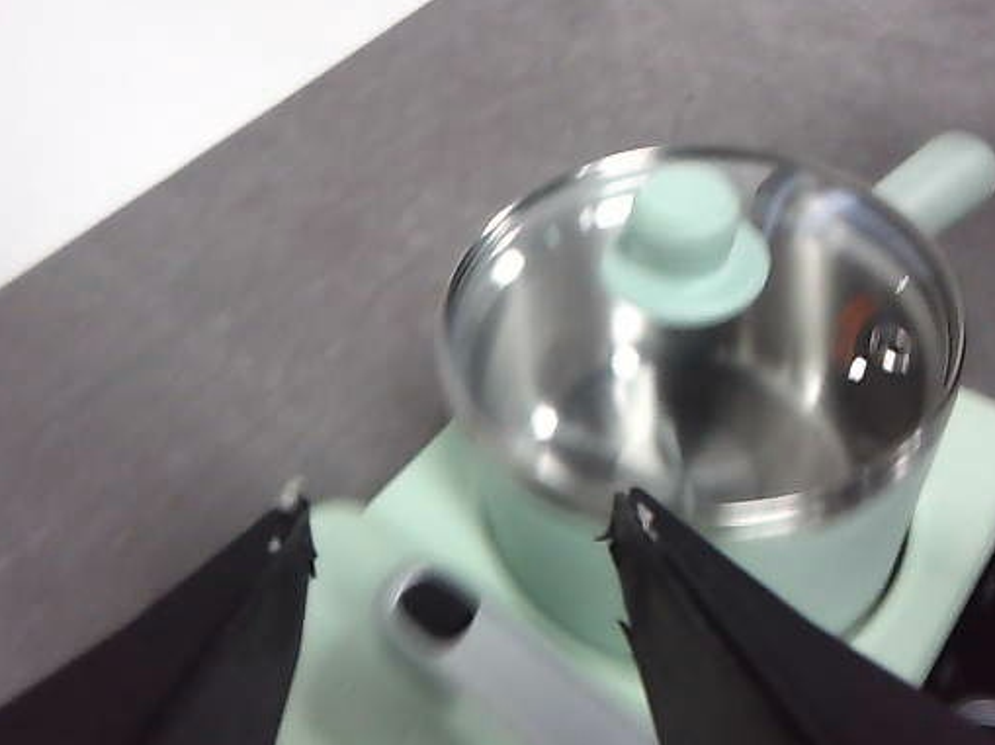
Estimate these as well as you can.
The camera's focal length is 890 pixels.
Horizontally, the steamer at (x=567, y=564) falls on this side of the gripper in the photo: right
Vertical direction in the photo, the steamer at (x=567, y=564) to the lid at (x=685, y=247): up.
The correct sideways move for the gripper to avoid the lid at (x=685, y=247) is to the left.
